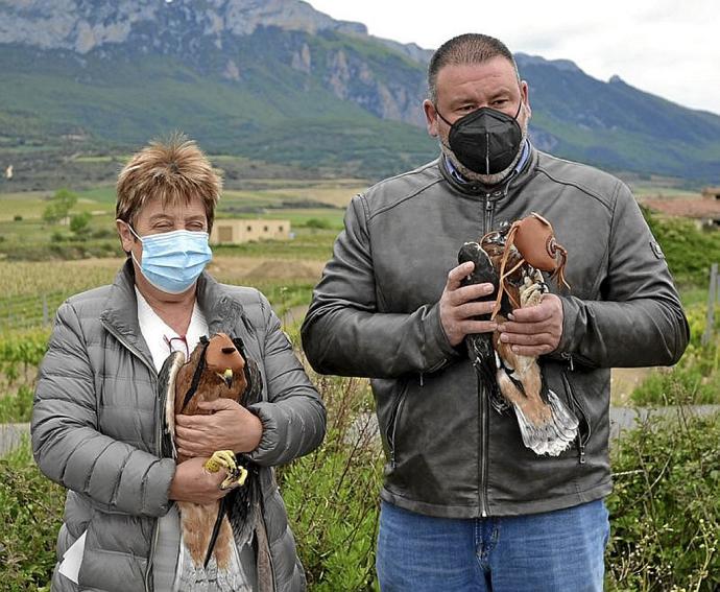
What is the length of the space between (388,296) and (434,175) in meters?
0.41

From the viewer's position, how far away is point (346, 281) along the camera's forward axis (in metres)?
3.04

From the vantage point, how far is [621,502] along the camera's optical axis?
515 cm

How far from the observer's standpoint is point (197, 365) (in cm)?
276

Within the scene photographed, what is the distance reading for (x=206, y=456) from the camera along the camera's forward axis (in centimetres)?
281

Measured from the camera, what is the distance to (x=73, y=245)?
6319cm

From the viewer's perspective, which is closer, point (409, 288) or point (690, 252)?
point (409, 288)

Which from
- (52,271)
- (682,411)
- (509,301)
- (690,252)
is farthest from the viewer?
(52,271)

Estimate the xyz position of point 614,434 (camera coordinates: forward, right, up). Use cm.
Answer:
(594, 155, -85)

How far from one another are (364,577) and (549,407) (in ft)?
6.06

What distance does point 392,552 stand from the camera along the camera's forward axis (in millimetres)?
3027

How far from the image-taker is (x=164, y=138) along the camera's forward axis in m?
3.24

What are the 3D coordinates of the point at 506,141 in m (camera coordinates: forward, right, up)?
(2.85, 0.43, 0.45)

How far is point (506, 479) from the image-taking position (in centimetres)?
283

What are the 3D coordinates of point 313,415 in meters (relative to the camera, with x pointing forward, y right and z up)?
(3.10, -0.15, -0.38)

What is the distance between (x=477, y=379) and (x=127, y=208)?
121 cm

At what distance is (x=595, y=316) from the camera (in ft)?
8.95

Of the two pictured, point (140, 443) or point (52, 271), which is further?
point (52, 271)

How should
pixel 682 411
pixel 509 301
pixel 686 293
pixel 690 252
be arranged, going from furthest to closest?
pixel 690 252 > pixel 686 293 > pixel 682 411 > pixel 509 301

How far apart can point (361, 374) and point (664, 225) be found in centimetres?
4310

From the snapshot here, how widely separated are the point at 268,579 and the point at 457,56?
170 centimetres

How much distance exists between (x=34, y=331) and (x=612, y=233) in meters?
18.3

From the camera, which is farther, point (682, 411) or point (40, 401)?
point (682, 411)
